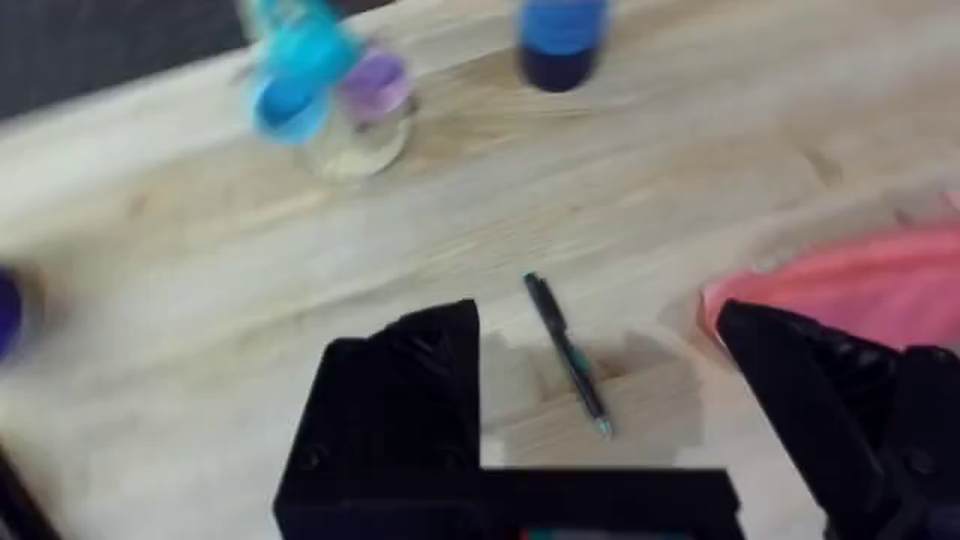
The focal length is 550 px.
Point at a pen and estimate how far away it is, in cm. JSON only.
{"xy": [567, 353], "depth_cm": 44.5}
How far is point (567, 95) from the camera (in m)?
0.505
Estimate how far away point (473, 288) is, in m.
0.470
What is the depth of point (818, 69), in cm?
48.8
